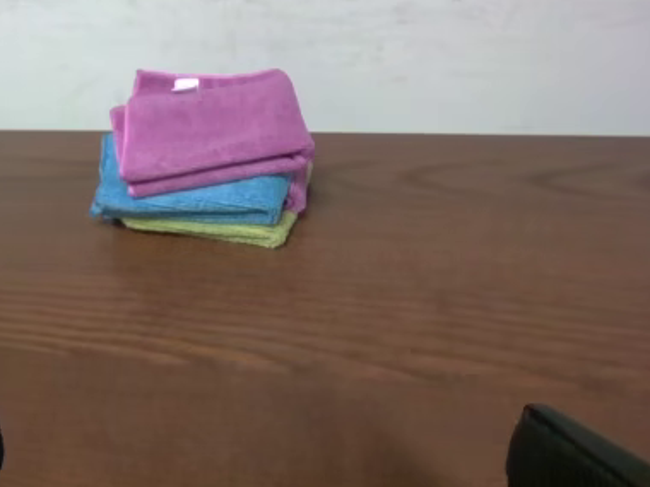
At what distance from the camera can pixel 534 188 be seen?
1.699ft

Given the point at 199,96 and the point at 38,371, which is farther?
the point at 199,96

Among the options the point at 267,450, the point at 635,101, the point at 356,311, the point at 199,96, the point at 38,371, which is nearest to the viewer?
the point at 267,450

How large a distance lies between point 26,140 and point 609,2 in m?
0.635

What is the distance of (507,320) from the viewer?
14.56 inches

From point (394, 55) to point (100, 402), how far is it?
46.3cm

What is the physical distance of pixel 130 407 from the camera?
0.299 metres

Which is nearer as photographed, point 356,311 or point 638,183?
point 356,311

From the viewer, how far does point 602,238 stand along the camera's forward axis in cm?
45.0

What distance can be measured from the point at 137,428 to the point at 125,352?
60 mm

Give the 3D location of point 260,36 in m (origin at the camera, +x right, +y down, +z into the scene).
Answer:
(-0.071, -0.224, 0.594)

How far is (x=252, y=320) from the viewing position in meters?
0.362

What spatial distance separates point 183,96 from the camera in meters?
0.434

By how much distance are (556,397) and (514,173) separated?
27.0cm

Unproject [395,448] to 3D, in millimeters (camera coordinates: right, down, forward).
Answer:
(34, 103, 287)

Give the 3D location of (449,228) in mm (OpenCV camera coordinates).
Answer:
(97, -13, 461)

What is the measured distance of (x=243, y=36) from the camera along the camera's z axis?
23.39 inches

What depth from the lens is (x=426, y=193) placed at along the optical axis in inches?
19.98

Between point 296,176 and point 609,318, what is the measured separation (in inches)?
8.99

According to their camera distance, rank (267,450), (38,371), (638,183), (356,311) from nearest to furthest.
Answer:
(267,450) → (38,371) → (356,311) → (638,183)

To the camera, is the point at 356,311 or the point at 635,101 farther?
the point at 635,101

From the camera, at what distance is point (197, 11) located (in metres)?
0.580

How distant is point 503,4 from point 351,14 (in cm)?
14.9
